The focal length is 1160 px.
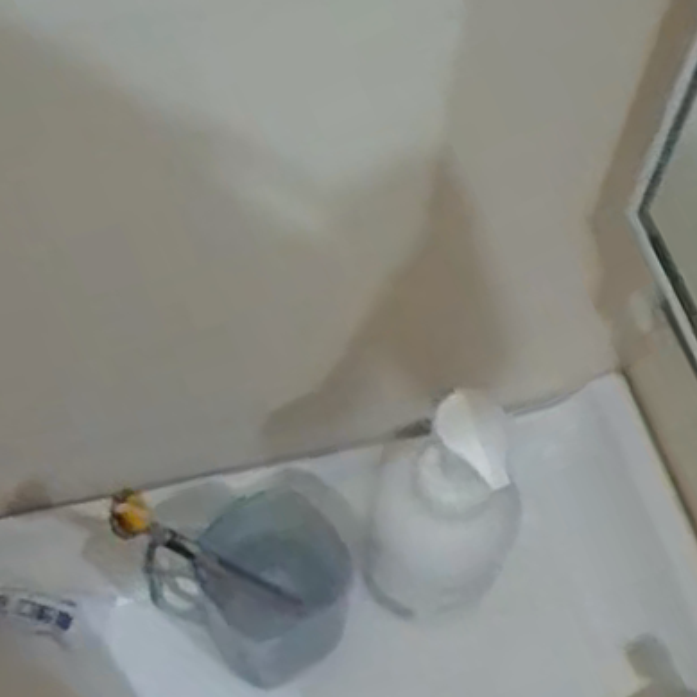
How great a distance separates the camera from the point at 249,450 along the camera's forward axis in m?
0.706

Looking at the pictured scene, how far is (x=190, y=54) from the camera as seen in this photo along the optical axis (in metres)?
0.462

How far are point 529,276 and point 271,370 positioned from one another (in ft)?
0.503

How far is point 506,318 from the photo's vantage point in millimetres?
663

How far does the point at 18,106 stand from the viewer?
0.472 m

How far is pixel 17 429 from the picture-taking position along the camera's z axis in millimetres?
657

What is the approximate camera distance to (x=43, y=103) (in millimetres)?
472

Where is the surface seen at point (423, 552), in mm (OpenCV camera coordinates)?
(39, 106, 607)

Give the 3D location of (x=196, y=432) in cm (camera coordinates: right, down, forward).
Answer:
(-9.1, 5.0, 68.9)

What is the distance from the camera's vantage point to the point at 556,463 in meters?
0.715

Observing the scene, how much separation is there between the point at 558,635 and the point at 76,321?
0.327 m

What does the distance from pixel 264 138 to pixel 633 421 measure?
1.097ft

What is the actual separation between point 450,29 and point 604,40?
0.226 ft

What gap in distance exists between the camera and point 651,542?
712mm

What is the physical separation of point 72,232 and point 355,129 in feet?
0.484

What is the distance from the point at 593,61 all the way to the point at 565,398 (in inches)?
10.73

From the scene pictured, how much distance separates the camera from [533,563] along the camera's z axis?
696 millimetres

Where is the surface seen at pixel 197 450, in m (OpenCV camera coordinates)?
(-0.091, 0.061, 0.698)
